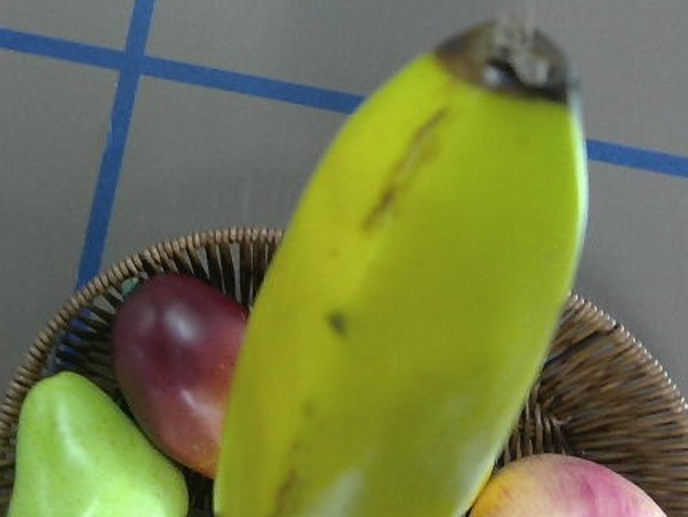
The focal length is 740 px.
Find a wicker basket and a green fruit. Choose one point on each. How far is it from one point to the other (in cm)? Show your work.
Wicker basket: at (605, 405), depth ≈ 33.5 cm
Green fruit: at (93, 482), depth ≈ 28.9 cm
Gap in the image plane ≈ 22.4 cm
Depth gap = 33.5 − 28.9 = 4.6 cm
Total distance = √(gap in the image plane² + depth gap²) = √(22.4² + 4.6²) = 22.9 cm
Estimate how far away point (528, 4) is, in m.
0.382
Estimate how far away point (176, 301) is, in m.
0.308
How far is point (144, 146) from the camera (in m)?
0.374
